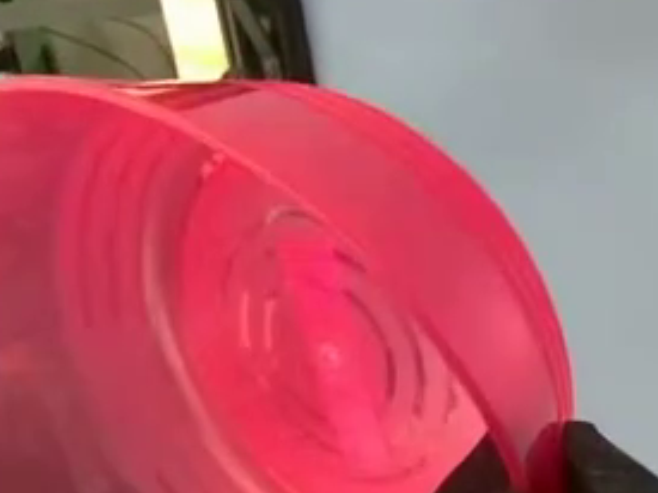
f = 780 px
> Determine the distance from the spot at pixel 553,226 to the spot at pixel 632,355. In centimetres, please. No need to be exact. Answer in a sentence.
The distance of the spot at pixel 553,226 from the spot at pixel 632,355 is about 8 centimetres.
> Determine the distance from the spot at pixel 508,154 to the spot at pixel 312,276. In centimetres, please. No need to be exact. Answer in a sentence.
The distance of the spot at pixel 508,154 from the spot at pixel 312,276 is about 32 centimetres.
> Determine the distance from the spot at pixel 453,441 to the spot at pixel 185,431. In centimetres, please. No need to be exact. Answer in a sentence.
The distance of the spot at pixel 453,441 from the spot at pixel 185,431 is about 6 centimetres.
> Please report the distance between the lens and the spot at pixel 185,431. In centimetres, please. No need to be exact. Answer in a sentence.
Along the camera's viewing axis, the spot at pixel 185,431 is 16 centimetres out.
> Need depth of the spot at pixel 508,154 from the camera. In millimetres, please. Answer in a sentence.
Seen from the camera, the spot at pixel 508,154 lies at a depth of 434 millimetres.
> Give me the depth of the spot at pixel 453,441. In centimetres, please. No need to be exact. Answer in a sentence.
From the viewpoint of this photo, the spot at pixel 453,441 is 13 centimetres away.
